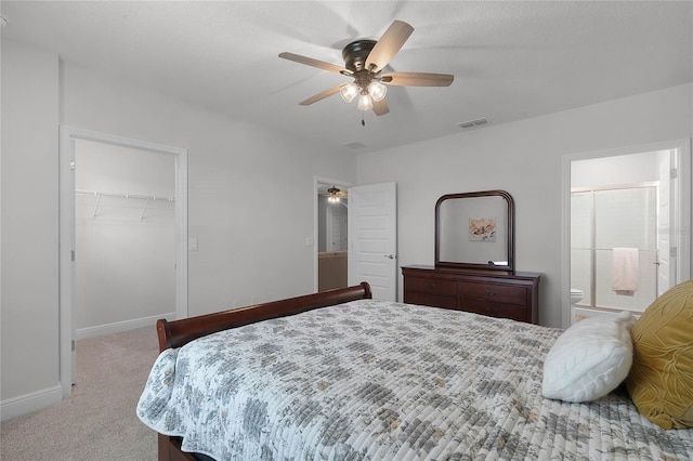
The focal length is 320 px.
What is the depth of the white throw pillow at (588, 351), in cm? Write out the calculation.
Endpoints: (545, 357), (633, 357)
Real span ≈ 28.4 cm
Span in pixels = 633 - 545 = 88 px
Distance = focal length × real span / span in pixels = 320 × 28.4 / 88 = 103.3 cm
